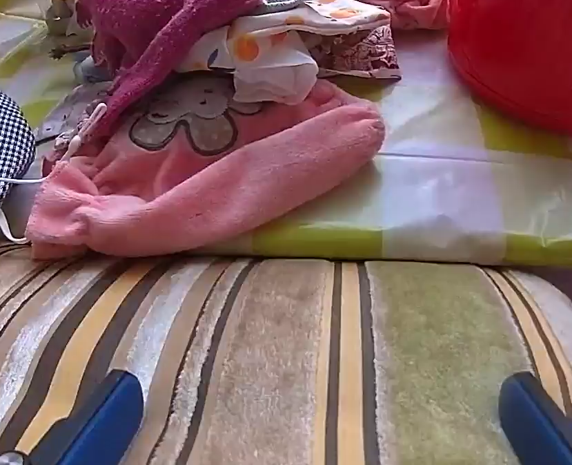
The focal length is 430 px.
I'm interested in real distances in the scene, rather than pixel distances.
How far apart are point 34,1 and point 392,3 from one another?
43.9cm

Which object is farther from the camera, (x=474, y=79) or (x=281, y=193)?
(x=474, y=79)

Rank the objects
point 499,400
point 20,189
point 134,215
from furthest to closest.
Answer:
point 20,189 > point 134,215 > point 499,400

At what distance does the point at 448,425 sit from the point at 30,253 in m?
0.193

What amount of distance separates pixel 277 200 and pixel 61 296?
9.8 cm

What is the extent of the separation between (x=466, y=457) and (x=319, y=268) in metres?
0.099

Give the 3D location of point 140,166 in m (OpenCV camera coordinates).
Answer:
(-0.069, -0.031, 0.191)

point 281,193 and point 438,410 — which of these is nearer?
point 438,410

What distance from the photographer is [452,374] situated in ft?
0.353

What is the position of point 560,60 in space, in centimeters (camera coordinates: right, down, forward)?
(13.8, -9.1, 17.2)

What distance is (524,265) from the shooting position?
171 mm

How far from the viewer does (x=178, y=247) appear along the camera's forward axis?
0.174 m

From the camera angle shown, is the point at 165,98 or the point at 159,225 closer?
the point at 159,225

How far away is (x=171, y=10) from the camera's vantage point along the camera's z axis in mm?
189

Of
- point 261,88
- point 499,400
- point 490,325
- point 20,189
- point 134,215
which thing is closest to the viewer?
point 499,400

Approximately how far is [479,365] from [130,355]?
0.107 meters

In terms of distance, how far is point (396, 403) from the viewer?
0.102 m

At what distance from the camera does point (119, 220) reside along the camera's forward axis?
16.4cm

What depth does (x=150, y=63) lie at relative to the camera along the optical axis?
0.184 meters

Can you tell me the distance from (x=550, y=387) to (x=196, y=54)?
0.192m

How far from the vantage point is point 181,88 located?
0.693ft

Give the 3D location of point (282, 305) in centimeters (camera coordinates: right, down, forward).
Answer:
(-0.1, 2.4, 13.8)

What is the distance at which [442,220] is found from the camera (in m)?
0.180
